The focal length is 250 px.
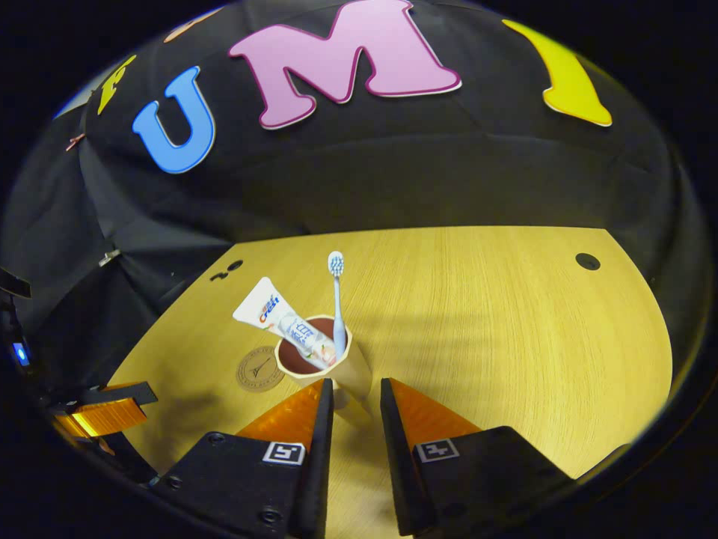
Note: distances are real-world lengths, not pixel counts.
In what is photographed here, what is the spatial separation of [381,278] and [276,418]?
314 millimetres

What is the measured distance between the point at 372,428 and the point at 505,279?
27.3cm

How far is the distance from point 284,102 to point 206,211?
0.44 meters

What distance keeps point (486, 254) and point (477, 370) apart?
22.7 cm

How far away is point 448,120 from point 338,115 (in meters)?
0.18

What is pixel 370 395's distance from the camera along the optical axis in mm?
217

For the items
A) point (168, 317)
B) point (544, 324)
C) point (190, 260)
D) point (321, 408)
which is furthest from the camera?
point (190, 260)

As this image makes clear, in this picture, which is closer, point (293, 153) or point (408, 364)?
point (408, 364)

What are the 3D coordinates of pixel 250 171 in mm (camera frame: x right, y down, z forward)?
(-235, -247, 450)

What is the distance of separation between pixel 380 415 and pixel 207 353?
0.33 m

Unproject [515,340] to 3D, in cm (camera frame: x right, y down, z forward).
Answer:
(17.2, 8.7, 21.2)

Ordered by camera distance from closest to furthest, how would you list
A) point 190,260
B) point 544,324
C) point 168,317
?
1. point 544,324
2. point 168,317
3. point 190,260

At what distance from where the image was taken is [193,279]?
79.9cm

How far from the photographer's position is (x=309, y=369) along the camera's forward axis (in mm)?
214

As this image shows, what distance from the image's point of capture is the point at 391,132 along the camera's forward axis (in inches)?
13.25

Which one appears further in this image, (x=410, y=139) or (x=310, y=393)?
(x=410, y=139)

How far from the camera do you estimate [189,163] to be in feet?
1.41

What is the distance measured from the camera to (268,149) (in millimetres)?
401

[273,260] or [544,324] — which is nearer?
[544,324]

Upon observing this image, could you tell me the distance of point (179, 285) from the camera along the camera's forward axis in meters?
0.80

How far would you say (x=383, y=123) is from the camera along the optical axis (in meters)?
0.33

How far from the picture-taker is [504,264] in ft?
1.05

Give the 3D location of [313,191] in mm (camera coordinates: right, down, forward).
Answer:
(-94, -187, 477)
